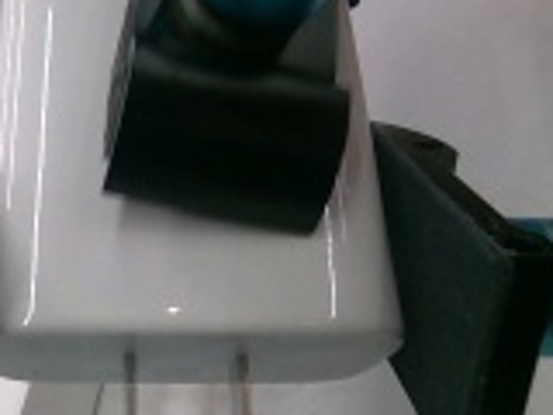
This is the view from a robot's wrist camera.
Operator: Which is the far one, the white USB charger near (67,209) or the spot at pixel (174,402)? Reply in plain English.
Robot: Out of the white USB charger near (67,209) and the spot at pixel (174,402), the one further from the camera is the spot at pixel (174,402).
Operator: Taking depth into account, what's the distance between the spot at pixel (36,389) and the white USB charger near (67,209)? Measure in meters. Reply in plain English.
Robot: Between the spot at pixel (36,389) and the white USB charger near (67,209), the distance is 0.131 meters.
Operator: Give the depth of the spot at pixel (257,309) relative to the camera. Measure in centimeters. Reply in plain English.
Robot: Along the camera's viewing axis, the spot at pixel (257,309) is 8.7 centimeters out.
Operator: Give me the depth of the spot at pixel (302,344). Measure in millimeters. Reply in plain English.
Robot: Along the camera's viewing axis, the spot at pixel (302,344) is 89 millimeters out.
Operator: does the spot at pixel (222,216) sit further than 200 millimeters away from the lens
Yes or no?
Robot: No
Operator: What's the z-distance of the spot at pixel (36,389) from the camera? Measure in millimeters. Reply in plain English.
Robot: The spot at pixel (36,389) is at a depth of 201 millimeters.
